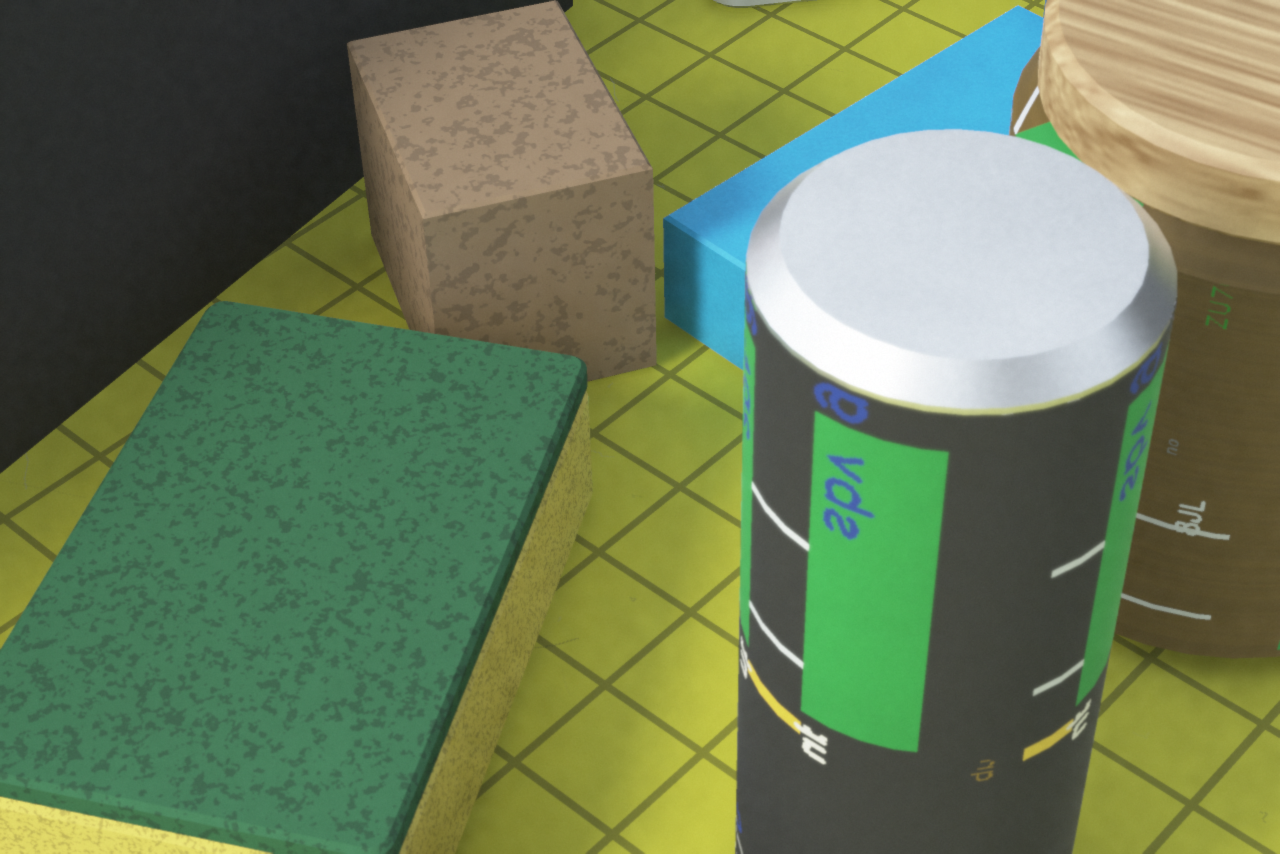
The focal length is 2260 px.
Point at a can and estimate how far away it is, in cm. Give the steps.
Pixel: (938, 492)
Endpoints: (741, 489), (1139, 496)
Size in the image = sqrt((1139 - 741)^2 + (496 - 489)^2) = 398 px
Actual size: about 5.1 cm
Depth = focal length * actual size / size in the image = 2260 * 5.1 / 398 = 29.0 cm
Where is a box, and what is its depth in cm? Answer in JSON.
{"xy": [508, 188], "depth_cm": 42.2}
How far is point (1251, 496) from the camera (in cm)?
36.8
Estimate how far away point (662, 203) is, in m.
0.501
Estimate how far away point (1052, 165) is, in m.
0.288
